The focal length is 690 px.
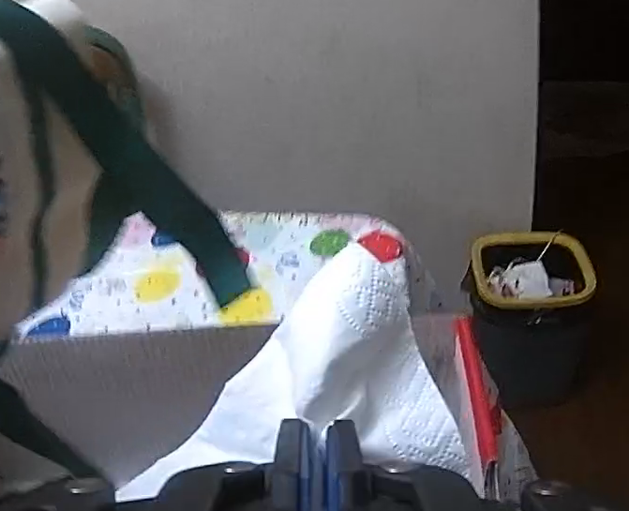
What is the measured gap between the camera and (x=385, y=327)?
0.522 feet

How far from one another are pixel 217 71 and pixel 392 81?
1.056 feet

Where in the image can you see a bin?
(535, 308)

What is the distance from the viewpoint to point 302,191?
4.515 ft

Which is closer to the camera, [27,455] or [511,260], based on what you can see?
[27,455]

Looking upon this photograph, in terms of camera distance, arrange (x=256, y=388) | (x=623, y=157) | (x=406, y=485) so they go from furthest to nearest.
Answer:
(x=623, y=157) → (x=256, y=388) → (x=406, y=485)

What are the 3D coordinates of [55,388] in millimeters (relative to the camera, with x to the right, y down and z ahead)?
(-134, 68, 341)

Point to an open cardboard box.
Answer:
(127, 360)

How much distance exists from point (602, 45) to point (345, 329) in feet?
9.410

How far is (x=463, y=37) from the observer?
47.01 inches

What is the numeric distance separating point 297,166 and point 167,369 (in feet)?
3.420

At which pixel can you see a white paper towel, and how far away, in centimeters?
(362, 346), 15.5 centimeters

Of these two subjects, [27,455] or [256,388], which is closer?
[256,388]

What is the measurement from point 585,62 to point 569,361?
71.50 inches

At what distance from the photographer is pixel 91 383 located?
1.112 ft

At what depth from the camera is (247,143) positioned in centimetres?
133.0

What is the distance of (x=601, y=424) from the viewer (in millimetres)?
1281

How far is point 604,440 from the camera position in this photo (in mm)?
1246

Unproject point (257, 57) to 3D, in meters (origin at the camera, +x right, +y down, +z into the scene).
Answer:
(-0.104, -0.360, 1.236)

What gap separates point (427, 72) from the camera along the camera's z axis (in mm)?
1232
